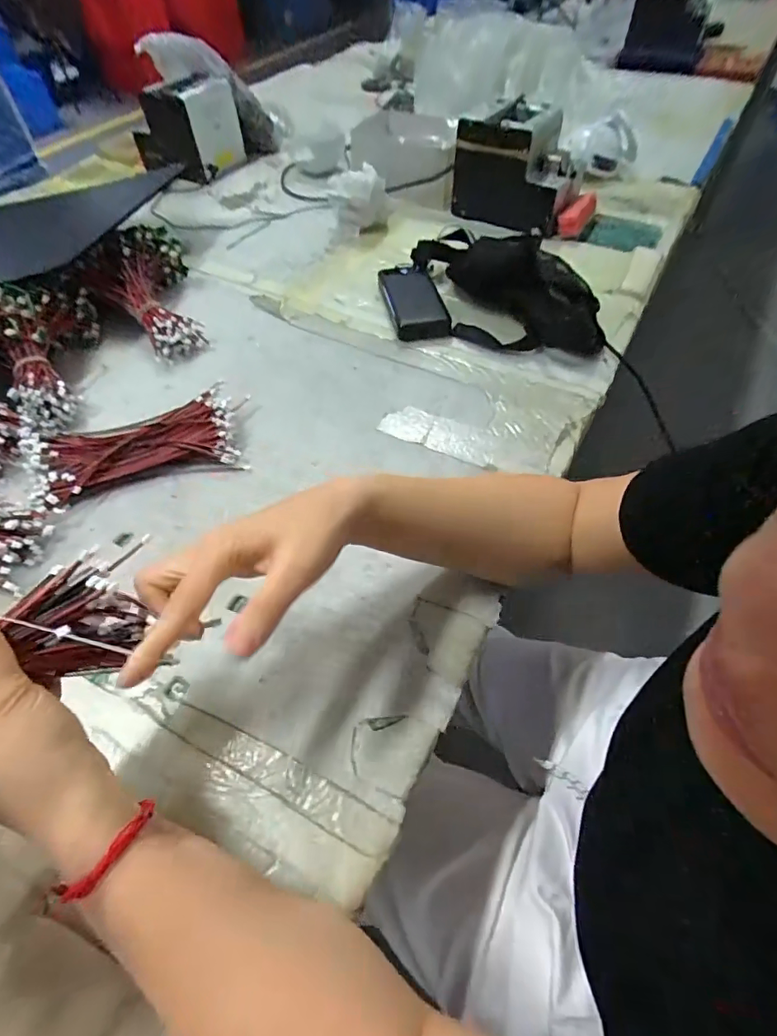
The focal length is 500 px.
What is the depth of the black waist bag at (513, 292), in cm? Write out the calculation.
Edge pixels: (449, 233), (599, 355)
Actual span ≈ 27.5 cm
Span in pixels = sqrt((599 - 449)^2 + (355 - 233)^2) = 193 px
Depth = focal length * actual span / span in pixels = 500 * 27.5 / 193 = 71.2 cm
